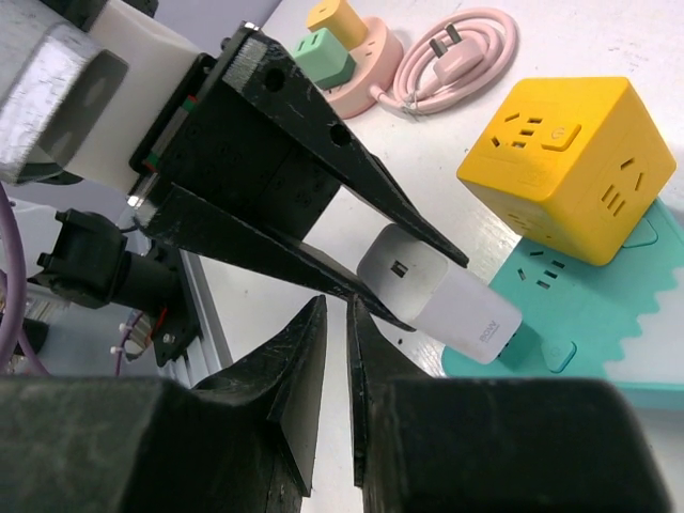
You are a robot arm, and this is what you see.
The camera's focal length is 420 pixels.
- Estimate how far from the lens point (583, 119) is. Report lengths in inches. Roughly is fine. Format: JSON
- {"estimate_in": 7}
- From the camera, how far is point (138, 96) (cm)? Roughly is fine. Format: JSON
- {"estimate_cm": 14}
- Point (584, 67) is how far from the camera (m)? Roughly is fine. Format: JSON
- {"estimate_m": 0.28}
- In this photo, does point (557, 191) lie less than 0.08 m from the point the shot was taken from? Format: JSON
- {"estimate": false}
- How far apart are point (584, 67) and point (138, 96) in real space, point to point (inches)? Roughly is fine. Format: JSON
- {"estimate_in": 11}
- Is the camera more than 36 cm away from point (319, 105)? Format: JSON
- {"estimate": false}
